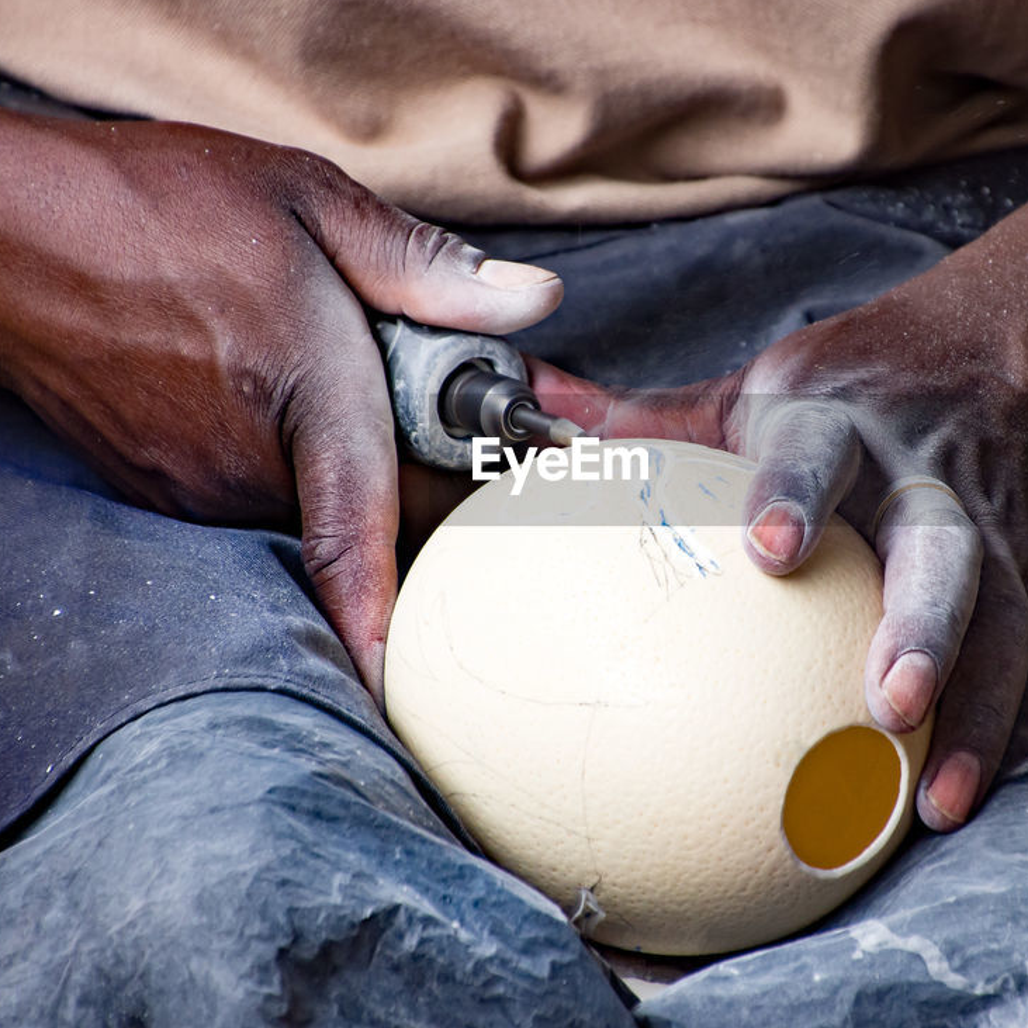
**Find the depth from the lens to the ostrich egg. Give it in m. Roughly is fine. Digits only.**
0.55

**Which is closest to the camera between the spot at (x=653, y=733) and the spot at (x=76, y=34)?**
spot at (x=653, y=733)

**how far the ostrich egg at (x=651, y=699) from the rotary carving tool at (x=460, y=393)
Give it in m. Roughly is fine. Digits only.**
0.11

